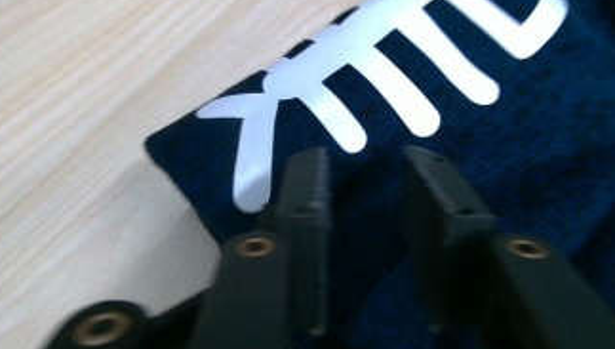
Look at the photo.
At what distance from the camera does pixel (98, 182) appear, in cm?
About 15.1 cm.

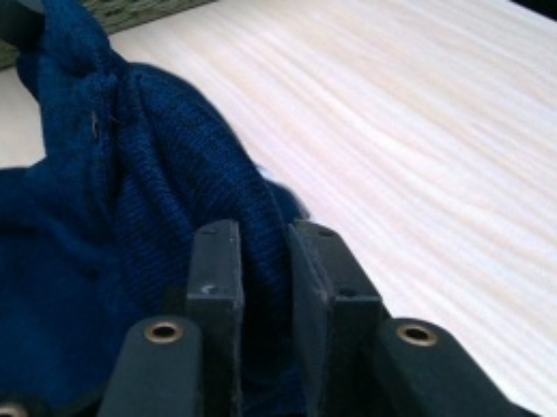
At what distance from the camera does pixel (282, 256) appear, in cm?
About 10.9 cm.

